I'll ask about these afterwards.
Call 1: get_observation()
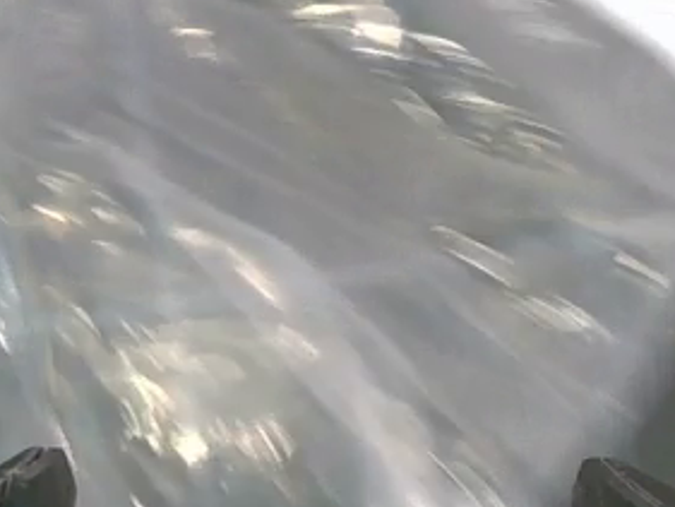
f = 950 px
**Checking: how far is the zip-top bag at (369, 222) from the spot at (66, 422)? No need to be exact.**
Roughly 3 inches.

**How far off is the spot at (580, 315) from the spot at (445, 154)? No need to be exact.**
Approximately 2 inches.

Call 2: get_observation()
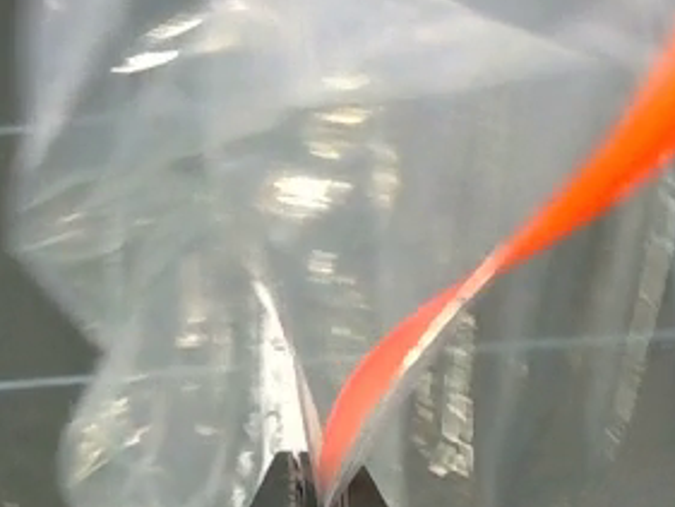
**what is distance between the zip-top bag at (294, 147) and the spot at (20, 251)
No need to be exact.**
About 5 inches apart.

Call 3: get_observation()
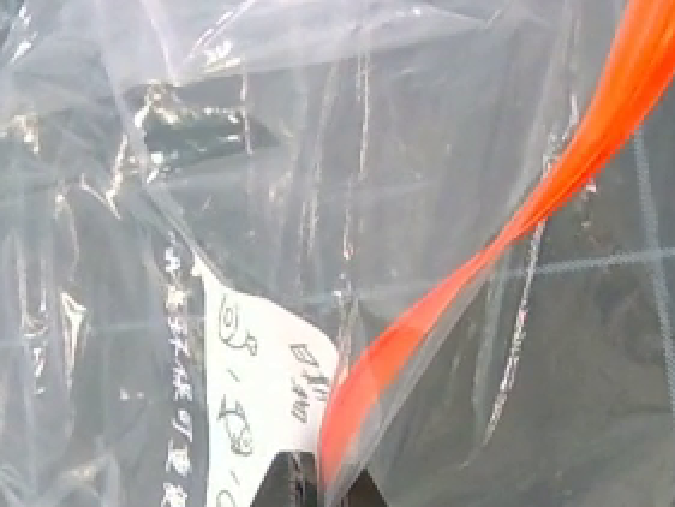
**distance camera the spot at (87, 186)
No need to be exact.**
Its depth is about 13 inches.

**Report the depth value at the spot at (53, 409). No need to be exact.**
Estimated at 12 inches.

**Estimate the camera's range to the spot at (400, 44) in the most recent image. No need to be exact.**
Around 12 inches.

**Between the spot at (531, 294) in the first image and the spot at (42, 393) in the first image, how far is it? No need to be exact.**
Looks like 5 inches.

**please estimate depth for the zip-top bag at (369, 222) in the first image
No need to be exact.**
Its depth is about 9 inches.

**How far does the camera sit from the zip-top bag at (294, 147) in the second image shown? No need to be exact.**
About 14 inches.

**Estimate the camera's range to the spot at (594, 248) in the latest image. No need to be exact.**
Around 11 inches.

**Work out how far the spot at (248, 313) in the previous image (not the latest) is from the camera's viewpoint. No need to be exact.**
14 inches, roughly.

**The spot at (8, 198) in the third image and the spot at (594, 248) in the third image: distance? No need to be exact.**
8 inches or so.

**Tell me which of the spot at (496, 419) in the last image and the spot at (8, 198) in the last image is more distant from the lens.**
The spot at (8, 198) in the last image is further away.

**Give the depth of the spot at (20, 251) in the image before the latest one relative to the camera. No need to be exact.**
It's roughly 15 inches from the lens.

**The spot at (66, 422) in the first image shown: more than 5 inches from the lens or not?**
yes

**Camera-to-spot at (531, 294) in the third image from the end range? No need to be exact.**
It's 10 inches away.

